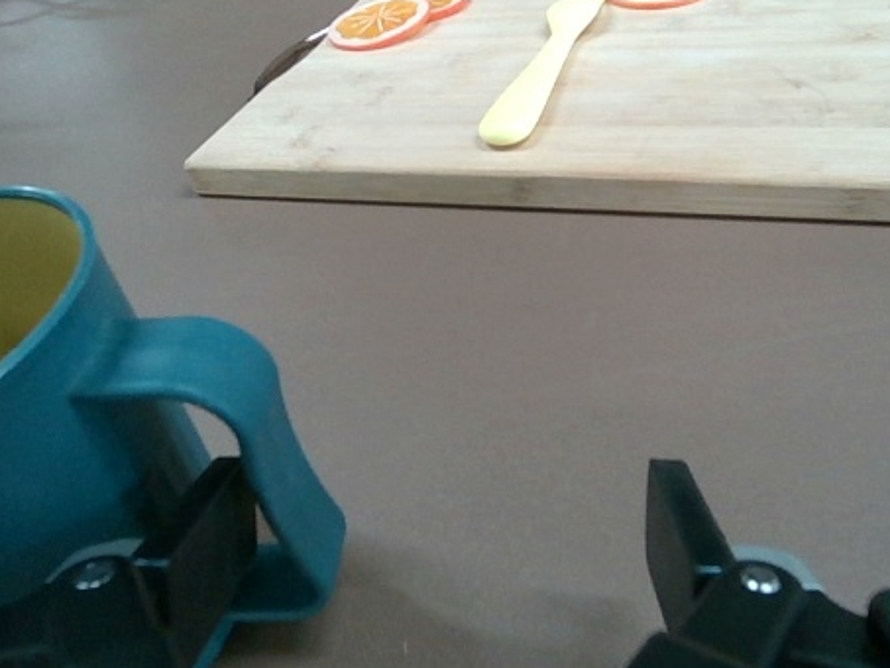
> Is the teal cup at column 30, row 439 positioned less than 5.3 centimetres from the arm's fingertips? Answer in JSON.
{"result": false}
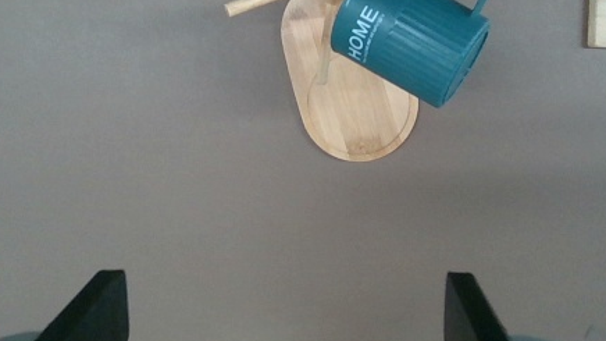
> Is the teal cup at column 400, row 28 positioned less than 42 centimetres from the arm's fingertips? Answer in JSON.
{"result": true}
